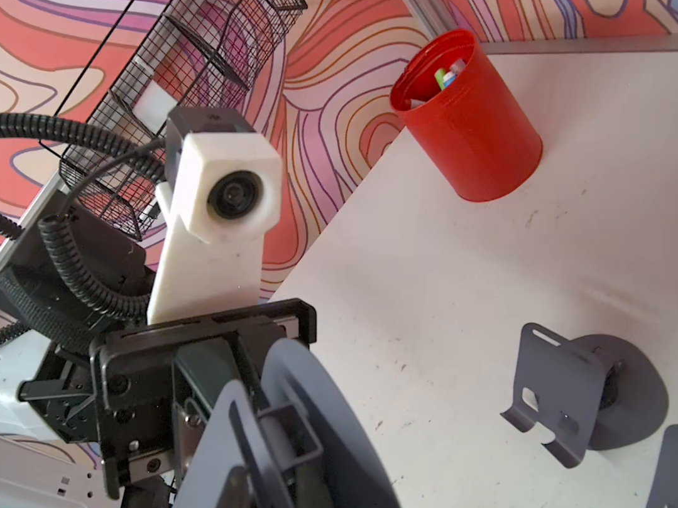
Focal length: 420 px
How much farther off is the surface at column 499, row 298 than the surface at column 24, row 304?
26.3 centimetres behind.
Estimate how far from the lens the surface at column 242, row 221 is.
Around 15.3 centimetres.
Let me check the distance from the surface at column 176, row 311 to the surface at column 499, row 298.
37.1 centimetres or so.
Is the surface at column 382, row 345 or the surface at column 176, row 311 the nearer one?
Closer: the surface at column 176, row 311
